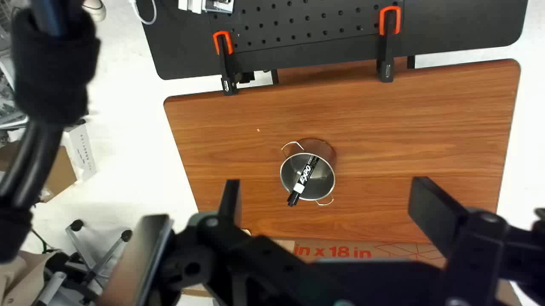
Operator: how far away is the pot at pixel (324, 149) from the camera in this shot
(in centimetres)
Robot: 55.6 centimetres
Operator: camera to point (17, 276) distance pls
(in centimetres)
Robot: 176.8 centimetres
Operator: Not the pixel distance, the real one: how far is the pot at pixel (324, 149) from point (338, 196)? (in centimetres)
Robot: 12.5 centimetres
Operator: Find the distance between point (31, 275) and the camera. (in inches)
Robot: 70.3 inches
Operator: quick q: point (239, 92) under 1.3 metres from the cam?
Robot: yes
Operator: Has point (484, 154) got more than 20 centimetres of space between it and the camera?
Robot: yes
